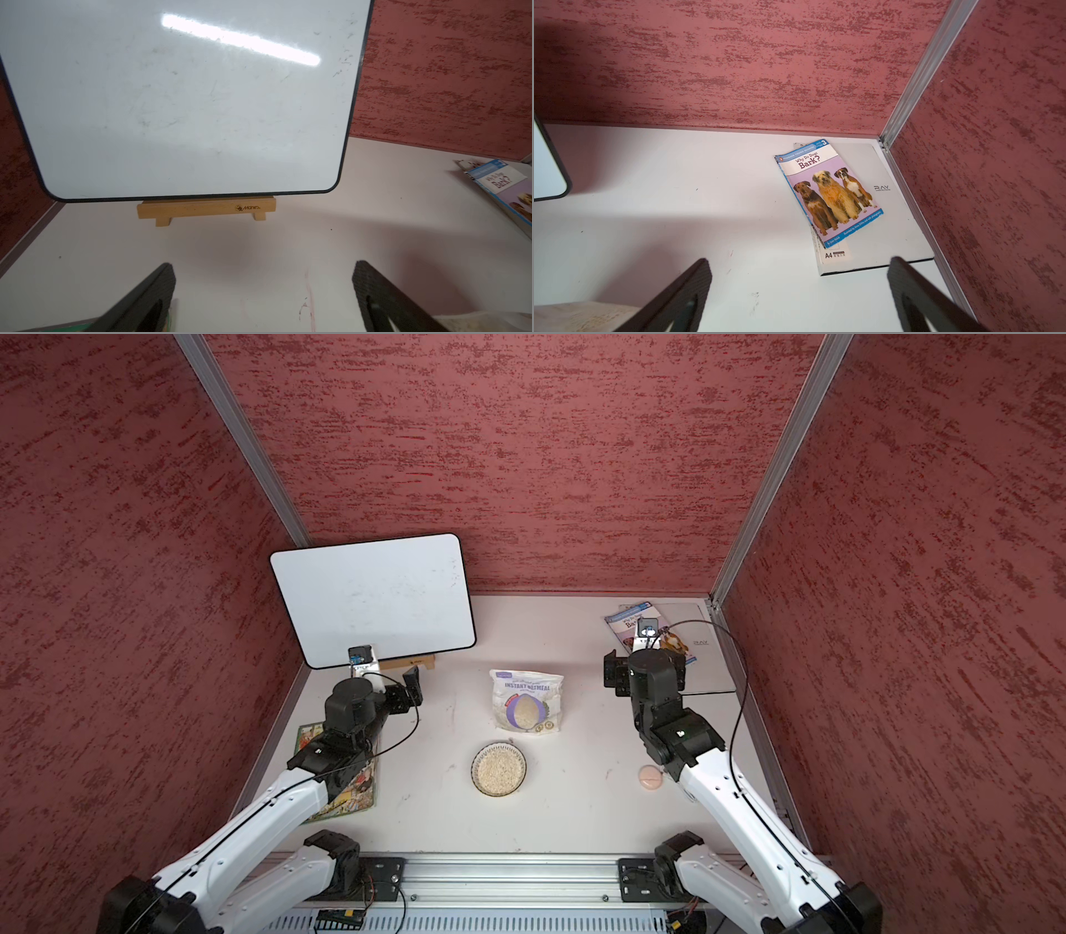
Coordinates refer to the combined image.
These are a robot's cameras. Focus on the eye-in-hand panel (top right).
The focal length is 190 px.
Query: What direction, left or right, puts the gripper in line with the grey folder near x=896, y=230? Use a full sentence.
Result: From the hand's current position, the grey folder near x=896, y=230 is to the right.
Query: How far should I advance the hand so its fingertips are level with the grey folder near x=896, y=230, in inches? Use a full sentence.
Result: Ignoring sideways offset, the grey folder near x=896, y=230 is ahead of the fingertips along the tool axis by 9.1 in.
